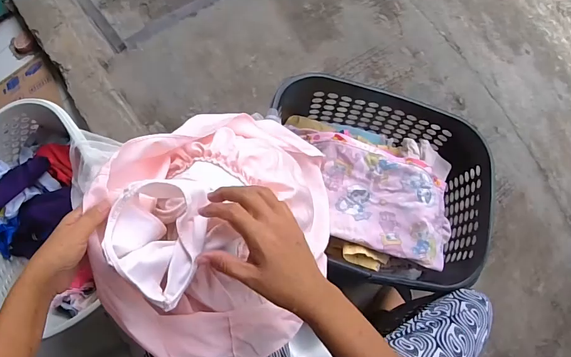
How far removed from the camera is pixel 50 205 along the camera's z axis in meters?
0.670

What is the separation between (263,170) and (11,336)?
13.96 inches

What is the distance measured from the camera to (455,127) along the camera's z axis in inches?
28.67

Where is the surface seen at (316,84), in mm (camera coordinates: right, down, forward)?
(65, -176, 718)

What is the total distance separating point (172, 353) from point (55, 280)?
15.1cm

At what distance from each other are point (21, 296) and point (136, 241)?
13.3cm

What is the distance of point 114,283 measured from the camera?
37.1 centimetres

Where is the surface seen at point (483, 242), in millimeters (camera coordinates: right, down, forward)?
(365, 93, 625)

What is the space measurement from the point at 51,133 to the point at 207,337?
1.989ft

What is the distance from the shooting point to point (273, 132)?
2.023 ft

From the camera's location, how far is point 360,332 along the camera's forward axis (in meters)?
0.336

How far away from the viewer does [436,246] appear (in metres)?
0.664

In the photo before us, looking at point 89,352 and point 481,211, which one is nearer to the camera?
point 481,211

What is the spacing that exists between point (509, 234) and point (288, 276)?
1.043 m

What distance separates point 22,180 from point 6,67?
740 mm

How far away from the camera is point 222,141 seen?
1.645ft

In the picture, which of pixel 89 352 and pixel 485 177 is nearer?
pixel 485 177

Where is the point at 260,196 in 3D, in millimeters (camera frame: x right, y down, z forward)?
(-23, 17, 362)

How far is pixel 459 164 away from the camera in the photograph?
75.4 centimetres

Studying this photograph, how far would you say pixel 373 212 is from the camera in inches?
27.07
